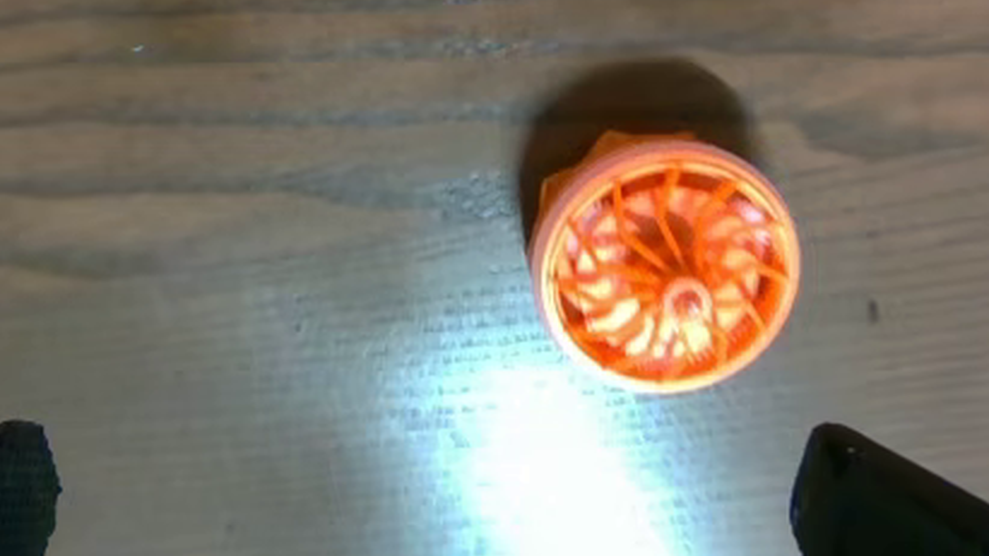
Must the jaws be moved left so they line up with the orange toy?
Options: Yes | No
No
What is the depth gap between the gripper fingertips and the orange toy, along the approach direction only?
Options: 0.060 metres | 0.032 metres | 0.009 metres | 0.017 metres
0.060 metres
